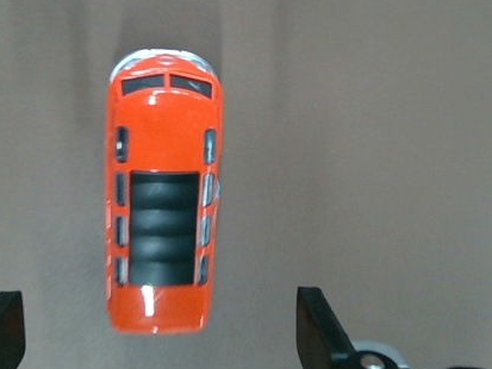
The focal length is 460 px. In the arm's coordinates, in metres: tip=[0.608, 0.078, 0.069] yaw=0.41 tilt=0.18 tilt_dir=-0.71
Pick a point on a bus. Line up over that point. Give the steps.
Bus: pixel (162, 216)
Going straight down, the gripper lands at: (161, 261)
Gap right in the image ≈ 0.001 m
Gap up in the image ≈ 0.020 m
Image right, in the arm's axes = (cos(yaw), sin(yaw)) = (cos(0.41), sin(0.41)) = (0.917, 0.399)
Image up, in the arm's axes = (-sin(yaw), cos(yaw)) = (-0.399, 0.917)
Move = gap right × image right + gap up × image up = 0.001 × (0.917, 0.399) + 0.020 × (-0.399, 0.917) = (-0.007, 0.019) m
Target = tip + move = (0.608, 0.078) + (-0.007, 0.019) = (0.601, 0.097) m
Distance to move = √((-0.007)² + 0.019²) = 0.02025 m
Lined up to begin with (within 0.02 m)? 0.02025 ≥ 0.02, so no
